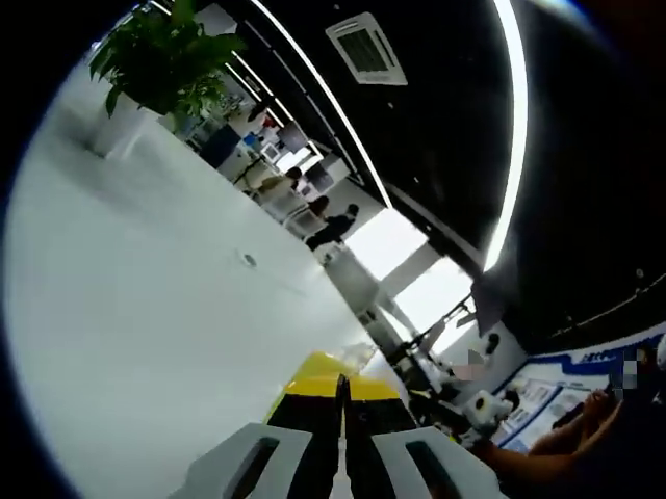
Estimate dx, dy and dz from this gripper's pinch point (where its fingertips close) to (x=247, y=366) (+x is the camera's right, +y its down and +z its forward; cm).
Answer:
(-13.3, 8.5, 14.1)

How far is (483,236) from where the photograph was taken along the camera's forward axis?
10.633ft

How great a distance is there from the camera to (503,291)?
102.5 cm

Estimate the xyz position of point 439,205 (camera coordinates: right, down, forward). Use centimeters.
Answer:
(184.4, -124.3, 385.6)

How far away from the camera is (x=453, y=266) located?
4538 mm

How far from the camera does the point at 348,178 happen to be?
635.3cm

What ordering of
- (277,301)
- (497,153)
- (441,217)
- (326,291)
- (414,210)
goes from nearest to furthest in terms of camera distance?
(277,301)
(326,291)
(497,153)
(441,217)
(414,210)

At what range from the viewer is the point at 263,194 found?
7.776 ft

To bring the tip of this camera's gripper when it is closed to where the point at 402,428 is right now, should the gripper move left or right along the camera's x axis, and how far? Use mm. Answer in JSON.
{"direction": "right", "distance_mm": 23}

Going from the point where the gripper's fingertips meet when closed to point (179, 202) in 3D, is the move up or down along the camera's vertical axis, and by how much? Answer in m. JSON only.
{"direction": "up", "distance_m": 0.199}

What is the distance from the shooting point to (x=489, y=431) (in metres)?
0.26

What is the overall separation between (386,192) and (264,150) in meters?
3.27

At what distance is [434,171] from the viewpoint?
3.12m

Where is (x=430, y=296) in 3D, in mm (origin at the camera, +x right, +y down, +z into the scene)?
(1861, 590, 4500)

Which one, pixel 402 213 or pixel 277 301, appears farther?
pixel 402 213

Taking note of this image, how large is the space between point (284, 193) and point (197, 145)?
4.701ft

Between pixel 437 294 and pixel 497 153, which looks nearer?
pixel 497 153

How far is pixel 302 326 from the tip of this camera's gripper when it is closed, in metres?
0.41

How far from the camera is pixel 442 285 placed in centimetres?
448.7

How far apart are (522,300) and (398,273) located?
286.0 centimetres

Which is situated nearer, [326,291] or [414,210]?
[326,291]

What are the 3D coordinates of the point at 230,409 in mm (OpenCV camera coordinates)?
(-127, 156, 186)

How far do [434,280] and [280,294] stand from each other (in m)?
4.61

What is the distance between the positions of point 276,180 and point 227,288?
95.21 inches

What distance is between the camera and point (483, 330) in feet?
3.82

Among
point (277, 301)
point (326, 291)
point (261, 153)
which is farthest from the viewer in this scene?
point (261, 153)

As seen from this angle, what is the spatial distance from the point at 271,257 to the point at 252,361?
0.44 metres
